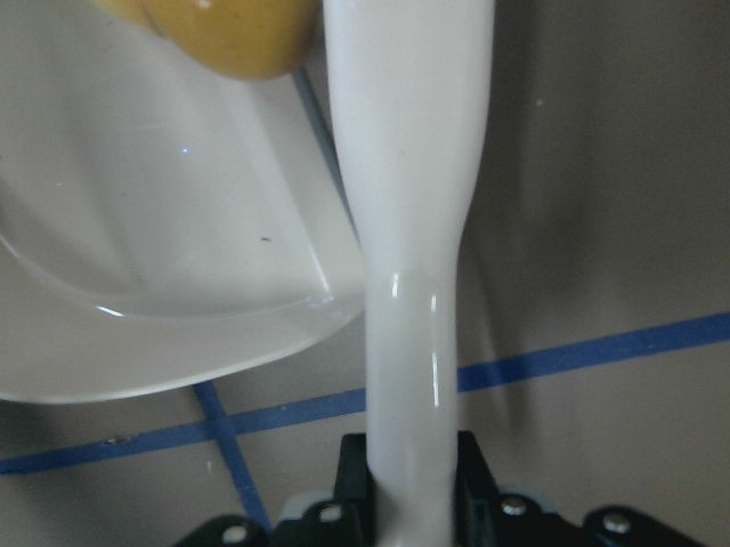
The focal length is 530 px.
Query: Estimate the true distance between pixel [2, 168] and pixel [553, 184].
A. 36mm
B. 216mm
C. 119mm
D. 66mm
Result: B.
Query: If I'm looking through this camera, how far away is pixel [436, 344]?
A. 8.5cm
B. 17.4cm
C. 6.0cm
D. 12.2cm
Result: D.
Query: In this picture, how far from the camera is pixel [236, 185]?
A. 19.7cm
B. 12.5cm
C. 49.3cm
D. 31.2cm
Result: A.
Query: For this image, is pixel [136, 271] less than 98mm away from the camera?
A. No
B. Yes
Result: A.
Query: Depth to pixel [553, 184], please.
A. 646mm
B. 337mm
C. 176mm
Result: C.
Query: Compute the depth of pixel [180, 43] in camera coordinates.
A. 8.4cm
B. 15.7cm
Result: B.
